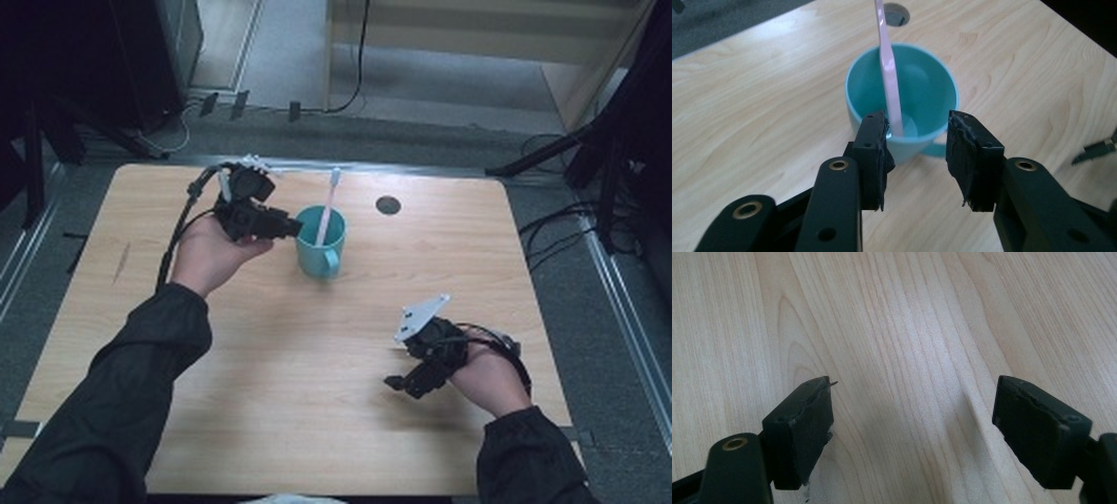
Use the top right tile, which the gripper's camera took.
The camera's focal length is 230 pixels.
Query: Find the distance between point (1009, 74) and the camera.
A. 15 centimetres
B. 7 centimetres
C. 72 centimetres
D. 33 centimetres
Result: D
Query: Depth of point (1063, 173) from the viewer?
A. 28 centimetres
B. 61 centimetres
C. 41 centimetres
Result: A
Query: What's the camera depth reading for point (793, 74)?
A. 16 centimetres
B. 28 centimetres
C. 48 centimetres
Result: B
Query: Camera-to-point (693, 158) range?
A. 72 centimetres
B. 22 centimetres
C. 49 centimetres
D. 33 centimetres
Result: B
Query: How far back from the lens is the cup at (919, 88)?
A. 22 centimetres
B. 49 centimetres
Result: A
